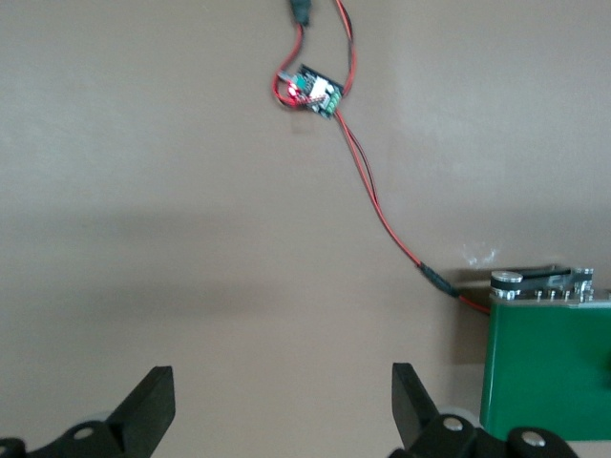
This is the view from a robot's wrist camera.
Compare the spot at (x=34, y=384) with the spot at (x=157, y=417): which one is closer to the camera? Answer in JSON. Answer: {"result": "spot at (x=157, y=417)"}
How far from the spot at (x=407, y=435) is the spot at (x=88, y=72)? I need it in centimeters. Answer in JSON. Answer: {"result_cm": 41.2}
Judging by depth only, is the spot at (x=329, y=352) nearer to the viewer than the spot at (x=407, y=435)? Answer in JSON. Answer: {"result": false}
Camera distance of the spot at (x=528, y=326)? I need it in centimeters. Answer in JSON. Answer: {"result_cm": 36.1}
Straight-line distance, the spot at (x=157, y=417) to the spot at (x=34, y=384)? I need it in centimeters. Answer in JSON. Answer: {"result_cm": 38.7}
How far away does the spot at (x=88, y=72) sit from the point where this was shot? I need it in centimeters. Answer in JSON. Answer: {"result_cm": 36.1}
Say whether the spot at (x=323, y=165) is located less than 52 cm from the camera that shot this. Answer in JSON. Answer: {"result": true}
